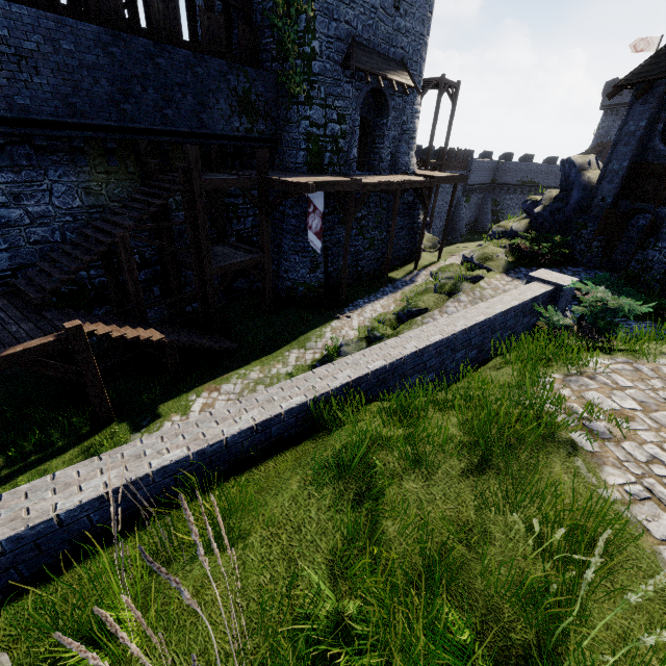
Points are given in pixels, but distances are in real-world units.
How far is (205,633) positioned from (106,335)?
28.8 feet

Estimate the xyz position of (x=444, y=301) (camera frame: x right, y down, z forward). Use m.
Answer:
(4.74, -1.35, 14.12)

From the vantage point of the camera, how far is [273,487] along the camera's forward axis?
3307mm

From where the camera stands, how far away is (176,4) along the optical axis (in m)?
12.2

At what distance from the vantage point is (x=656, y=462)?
145 inches

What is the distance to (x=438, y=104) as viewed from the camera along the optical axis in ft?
87.6

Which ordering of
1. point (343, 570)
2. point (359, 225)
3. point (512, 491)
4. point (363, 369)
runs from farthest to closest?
point (359, 225), point (363, 369), point (512, 491), point (343, 570)

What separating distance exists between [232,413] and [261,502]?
1.21 meters

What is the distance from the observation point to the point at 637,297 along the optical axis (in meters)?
11.9

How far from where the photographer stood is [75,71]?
10.0 metres

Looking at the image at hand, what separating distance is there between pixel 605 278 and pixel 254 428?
45.7 feet

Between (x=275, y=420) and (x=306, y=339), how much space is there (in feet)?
32.9

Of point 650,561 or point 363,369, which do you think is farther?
point 363,369

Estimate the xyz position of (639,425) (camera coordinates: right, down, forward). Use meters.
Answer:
(3.87, 1.16, 4.20)

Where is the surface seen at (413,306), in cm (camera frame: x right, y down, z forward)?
(329, -108, 1357)

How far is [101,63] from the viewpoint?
10430 millimetres

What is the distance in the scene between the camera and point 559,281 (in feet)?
29.3

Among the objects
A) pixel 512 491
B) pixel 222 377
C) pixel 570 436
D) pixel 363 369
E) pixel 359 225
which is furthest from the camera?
pixel 359 225

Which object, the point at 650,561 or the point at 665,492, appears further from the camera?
the point at 665,492

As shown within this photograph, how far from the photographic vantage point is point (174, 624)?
2.26 metres

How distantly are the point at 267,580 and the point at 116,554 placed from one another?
3.80ft

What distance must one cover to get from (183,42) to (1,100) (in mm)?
6983
